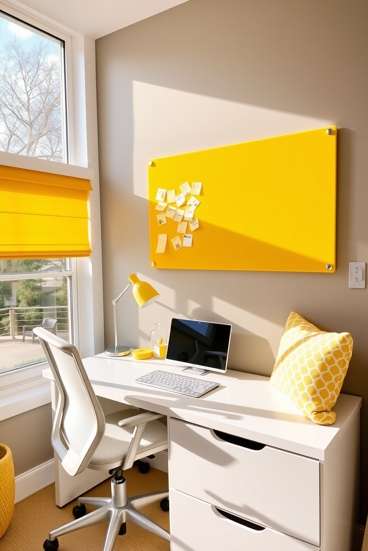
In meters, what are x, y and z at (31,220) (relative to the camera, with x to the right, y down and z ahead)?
(-0.87, -0.32, 2.26)

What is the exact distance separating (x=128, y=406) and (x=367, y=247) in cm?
172

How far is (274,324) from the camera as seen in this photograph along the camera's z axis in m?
1.98

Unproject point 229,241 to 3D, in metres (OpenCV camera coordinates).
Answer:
(0.24, -0.18, 2.07)

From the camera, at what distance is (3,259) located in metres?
2.16

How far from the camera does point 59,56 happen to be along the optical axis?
2553 millimetres

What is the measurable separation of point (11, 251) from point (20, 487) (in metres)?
1.31

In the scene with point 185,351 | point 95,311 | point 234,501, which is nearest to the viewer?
point 234,501

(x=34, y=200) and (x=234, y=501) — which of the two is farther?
(x=34, y=200)

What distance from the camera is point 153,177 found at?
235 cm

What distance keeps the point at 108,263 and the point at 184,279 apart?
0.63m

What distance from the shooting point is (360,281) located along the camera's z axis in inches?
68.1

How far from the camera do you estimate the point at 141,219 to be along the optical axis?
2453 mm

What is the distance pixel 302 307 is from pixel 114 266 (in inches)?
49.8

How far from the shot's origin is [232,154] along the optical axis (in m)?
2.04

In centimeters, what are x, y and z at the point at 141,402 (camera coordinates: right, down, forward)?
(-18, 54, 170)

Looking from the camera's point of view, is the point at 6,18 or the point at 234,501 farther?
the point at 6,18

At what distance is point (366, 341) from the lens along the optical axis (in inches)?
67.9

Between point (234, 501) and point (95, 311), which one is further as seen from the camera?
point (95, 311)

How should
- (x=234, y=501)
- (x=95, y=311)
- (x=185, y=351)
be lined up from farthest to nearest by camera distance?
(x=95, y=311)
(x=185, y=351)
(x=234, y=501)

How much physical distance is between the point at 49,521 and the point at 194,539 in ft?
2.85

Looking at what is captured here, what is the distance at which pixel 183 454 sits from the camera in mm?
1615

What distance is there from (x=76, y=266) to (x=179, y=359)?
968mm
